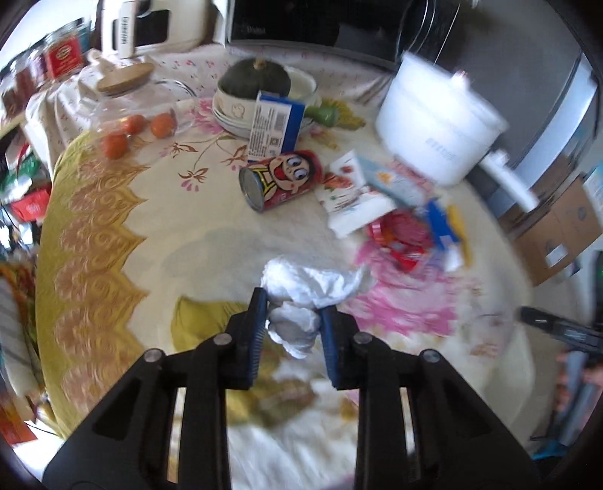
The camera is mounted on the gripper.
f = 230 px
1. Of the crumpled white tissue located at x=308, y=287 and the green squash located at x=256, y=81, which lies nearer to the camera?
the crumpled white tissue
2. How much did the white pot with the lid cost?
The photo can't tell me what the pot cost.
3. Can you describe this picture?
A black gripper holds a crumpled white item over a cluttered table with a cartoon-printed can, a carton, packets, a lidded white pot, a dark green squash and a glass container near some round orange-red items.
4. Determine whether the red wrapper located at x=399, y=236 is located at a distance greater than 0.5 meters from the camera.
no
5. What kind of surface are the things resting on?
They are on a table covered with a flower-patterned cloth.
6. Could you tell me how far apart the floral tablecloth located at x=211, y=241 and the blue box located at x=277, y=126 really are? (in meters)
about 0.154 meters
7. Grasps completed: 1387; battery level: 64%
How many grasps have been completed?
1387 grasps
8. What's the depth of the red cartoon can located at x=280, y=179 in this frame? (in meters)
about 0.229 meters
